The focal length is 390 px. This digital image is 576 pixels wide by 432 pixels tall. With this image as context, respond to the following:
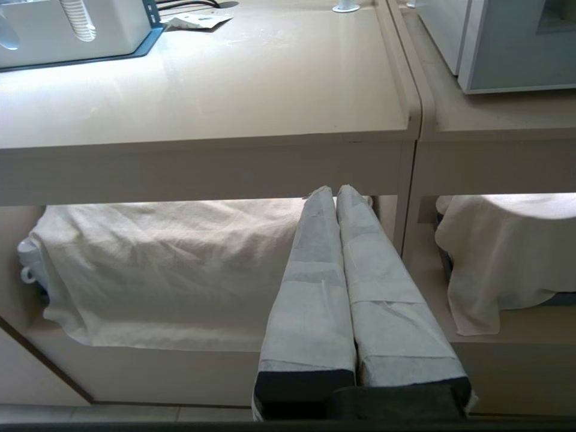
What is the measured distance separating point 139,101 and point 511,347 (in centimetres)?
83.2

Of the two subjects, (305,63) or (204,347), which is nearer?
(305,63)

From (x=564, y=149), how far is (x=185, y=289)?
721mm

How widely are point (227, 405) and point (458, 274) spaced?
2.403 feet

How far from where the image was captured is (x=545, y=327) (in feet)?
2.558

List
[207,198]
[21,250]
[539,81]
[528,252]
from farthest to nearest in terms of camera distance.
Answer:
[21,250] → [528,252] → [207,198] → [539,81]

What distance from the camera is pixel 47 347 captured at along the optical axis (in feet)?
3.135

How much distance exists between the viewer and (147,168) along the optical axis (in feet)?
1.723

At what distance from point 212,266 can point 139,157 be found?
0.354m

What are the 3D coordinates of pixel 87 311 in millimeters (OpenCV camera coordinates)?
(-459, 219, 909)

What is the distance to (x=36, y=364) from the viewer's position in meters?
0.986

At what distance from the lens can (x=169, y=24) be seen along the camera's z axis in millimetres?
846

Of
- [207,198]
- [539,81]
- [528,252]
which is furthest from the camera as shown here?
[528,252]

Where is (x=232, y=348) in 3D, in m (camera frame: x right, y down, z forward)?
(-0.120, 0.286, 0.845)

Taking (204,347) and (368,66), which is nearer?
(368,66)

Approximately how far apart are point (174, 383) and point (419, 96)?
92.5 centimetres

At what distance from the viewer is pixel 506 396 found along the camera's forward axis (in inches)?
36.85

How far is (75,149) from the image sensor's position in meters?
0.515

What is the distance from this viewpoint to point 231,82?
23.70 inches

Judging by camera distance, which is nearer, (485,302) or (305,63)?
(305,63)

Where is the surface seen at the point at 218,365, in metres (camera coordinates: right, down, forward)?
(-0.166, 0.355, 0.929)

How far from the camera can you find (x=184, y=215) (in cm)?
85.4

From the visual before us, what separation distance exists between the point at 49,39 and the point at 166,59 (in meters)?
0.217
